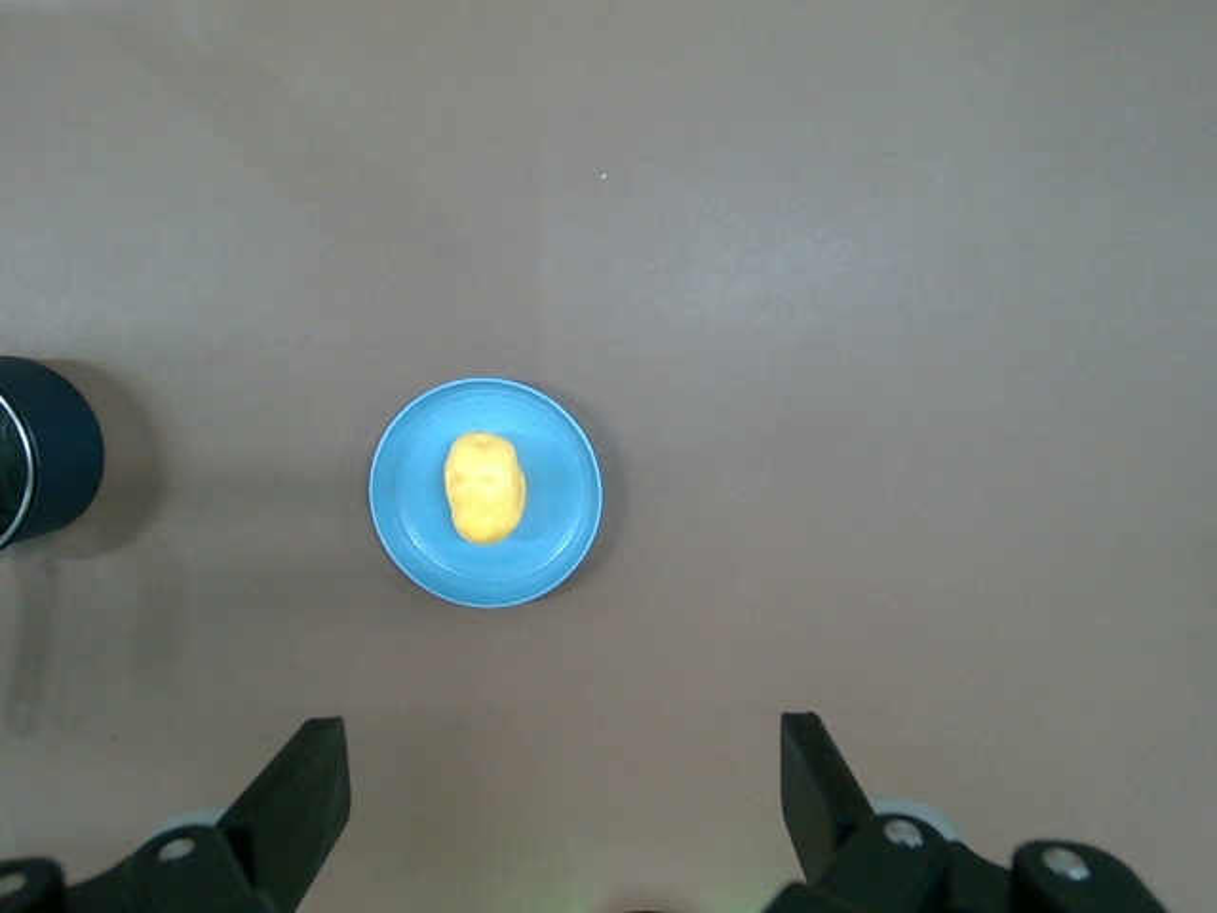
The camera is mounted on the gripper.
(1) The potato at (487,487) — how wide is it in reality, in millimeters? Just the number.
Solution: 63
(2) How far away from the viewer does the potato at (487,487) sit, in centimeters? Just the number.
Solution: 58.0
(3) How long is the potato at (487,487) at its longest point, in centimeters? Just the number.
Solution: 8.9
